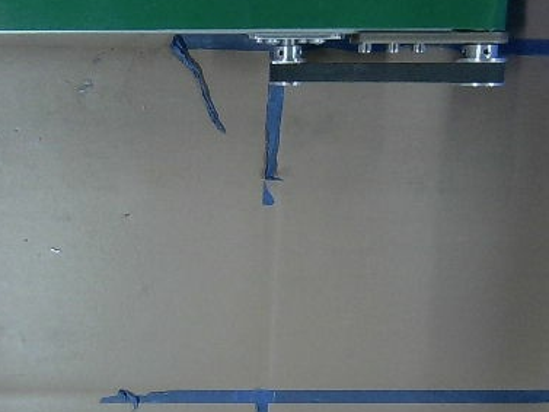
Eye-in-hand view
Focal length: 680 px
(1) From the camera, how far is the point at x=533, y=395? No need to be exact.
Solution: 491mm
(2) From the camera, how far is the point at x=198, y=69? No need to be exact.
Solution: 423mm
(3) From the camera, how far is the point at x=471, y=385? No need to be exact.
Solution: 485mm
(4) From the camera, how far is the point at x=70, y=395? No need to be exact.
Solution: 457mm
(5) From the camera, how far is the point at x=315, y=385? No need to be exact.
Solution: 473mm
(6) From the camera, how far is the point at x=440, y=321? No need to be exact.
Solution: 473mm
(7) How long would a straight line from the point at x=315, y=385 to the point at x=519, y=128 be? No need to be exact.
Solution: 218mm
